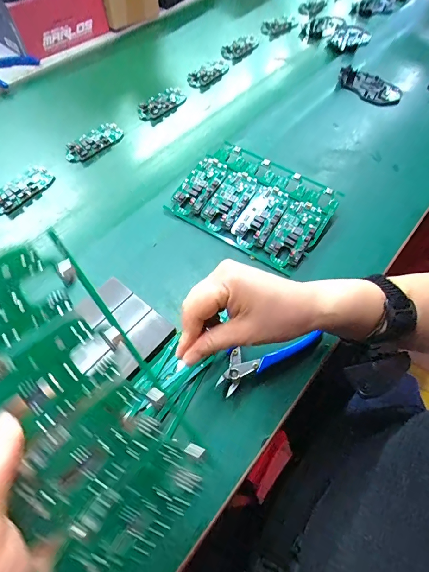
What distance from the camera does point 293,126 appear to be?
572 mm

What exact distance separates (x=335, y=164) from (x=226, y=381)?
1.232ft

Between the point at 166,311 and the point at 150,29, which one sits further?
the point at 150,29

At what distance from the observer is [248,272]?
0.26 meters

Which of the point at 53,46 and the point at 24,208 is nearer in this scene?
the point at 24,208

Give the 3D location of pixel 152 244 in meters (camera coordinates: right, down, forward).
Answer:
(-0.077, -0.051, 0.422)

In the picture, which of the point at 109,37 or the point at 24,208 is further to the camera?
the point at 109,37

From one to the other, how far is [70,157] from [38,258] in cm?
37.9

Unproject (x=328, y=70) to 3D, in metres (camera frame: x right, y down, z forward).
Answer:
(0.209, -0.394, 0.617)

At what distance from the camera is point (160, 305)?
1.244 ft

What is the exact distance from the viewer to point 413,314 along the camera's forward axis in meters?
0.30

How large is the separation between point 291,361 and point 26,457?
0.25m

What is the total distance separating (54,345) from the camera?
0.628 feet

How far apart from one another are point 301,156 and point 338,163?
0.192 feet

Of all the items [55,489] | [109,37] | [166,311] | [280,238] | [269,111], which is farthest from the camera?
[109,37]

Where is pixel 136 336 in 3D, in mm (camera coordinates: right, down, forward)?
(-83, 54, 361)

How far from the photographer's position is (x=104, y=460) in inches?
7.77

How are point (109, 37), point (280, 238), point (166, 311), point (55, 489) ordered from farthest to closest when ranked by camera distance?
point (109, 37) → point (280, 238) → point (166, 311) → point (55, 489)

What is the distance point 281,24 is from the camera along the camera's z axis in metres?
0.71

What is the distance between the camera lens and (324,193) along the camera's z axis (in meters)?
0.45

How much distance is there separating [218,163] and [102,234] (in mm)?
188

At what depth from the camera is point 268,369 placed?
34.5 centimetres

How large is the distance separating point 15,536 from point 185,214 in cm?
36.1
